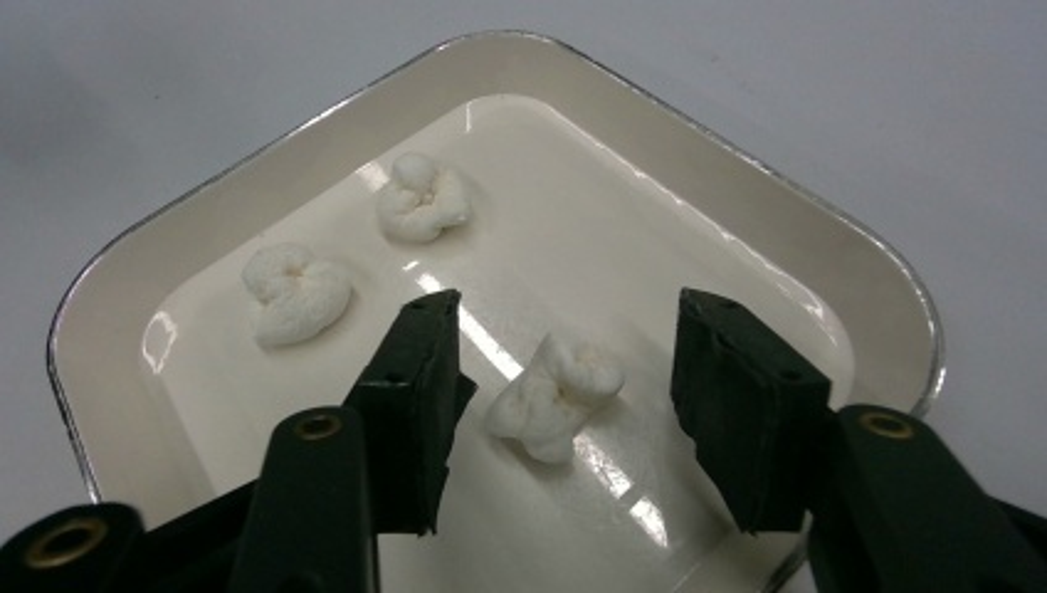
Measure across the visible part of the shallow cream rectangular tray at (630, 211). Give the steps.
Real size ~ 18.5 cm
Edges: (60, 312), (932, 312)
Size in pixels = 932 - 60 = 872 px
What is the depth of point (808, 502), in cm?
6.9
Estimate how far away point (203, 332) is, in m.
0.14
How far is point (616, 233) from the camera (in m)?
0.14
